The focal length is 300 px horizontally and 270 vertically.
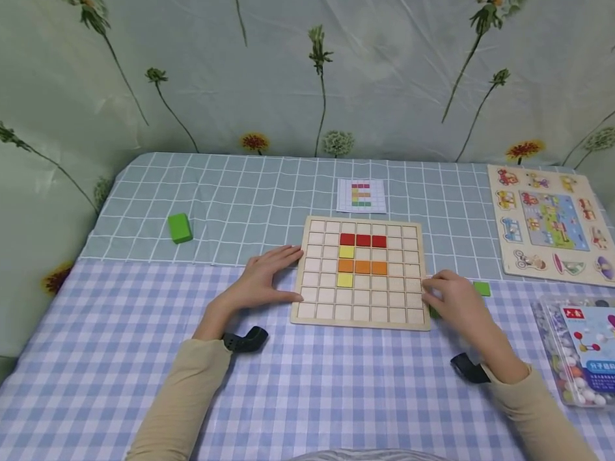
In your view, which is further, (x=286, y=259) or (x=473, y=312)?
(x=286, y=259)

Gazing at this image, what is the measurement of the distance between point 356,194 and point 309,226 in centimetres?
12.6

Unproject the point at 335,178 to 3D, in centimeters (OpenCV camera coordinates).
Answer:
(6.0, -12.4, 64.8)

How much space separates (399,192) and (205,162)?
41.9cm

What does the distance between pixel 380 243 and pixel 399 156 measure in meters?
0.292

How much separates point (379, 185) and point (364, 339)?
1.122ft

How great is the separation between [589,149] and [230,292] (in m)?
0.845

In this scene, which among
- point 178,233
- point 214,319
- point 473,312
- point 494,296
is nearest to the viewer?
point 473,312

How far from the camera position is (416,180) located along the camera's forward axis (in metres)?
0.637

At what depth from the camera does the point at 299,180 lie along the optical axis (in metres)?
0.649

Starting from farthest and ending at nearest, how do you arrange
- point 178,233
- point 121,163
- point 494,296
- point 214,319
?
1. point 121,163
2. point 178,233
3. point 494,296
4. point 214,319

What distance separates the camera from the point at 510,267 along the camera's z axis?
1.654 feet

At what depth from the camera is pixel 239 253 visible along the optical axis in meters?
0.563

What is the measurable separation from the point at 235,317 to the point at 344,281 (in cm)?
18.5

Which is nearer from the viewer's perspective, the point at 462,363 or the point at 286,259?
the point at 462,363

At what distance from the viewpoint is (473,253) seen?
0.529 meters

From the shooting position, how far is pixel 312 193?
62.9 centimetres

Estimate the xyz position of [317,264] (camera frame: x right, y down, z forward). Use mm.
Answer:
(20, 65, 537)

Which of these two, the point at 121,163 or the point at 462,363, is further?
the point at 121,163

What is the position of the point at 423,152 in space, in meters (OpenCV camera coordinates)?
(0.276, -0.206, 0.695)

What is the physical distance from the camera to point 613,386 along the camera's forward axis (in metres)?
0.360

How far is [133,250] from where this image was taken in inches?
22.87

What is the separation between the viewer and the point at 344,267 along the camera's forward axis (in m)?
0.527
